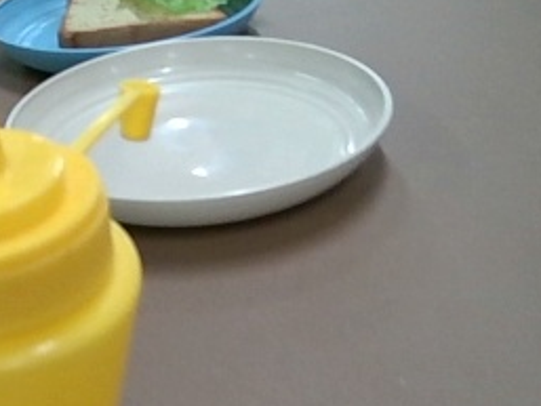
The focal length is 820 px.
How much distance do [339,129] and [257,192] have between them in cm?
9.8

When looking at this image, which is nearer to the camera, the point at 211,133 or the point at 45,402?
the point at 45,402

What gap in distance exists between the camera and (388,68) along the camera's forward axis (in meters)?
0.538

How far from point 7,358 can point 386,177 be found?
0.329 meters

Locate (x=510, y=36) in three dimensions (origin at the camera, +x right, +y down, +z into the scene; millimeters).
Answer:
(150, -104, 573)

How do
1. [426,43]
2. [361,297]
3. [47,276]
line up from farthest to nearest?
[426,43] → [361,297] → [47,276]

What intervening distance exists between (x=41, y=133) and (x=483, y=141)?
232 millimetres

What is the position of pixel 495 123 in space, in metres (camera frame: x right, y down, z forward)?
(0.116, -0.040, 0.465)

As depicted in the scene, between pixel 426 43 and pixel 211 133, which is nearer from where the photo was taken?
pixel 211 133

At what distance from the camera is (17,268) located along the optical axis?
10.0 centimetres

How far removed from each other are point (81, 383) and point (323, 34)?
50.6cm

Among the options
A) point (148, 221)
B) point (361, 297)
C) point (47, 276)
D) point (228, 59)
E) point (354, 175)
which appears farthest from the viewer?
point (228, 59)

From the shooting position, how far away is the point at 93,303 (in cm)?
11.0

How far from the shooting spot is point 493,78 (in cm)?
51.7

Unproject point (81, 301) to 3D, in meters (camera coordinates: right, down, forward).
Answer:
(-0.026, 0.013, 0.108)

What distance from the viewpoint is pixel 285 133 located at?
44.6 cm

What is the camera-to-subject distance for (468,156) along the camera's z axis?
0.433 metres

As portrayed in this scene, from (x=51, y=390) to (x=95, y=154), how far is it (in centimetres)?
33.7

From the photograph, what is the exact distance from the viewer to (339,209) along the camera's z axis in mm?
392

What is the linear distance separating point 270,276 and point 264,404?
0.248 ft

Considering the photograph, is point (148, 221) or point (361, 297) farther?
point (148, 221)

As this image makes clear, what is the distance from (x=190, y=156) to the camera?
0.428 m

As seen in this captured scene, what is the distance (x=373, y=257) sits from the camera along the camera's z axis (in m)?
0.357
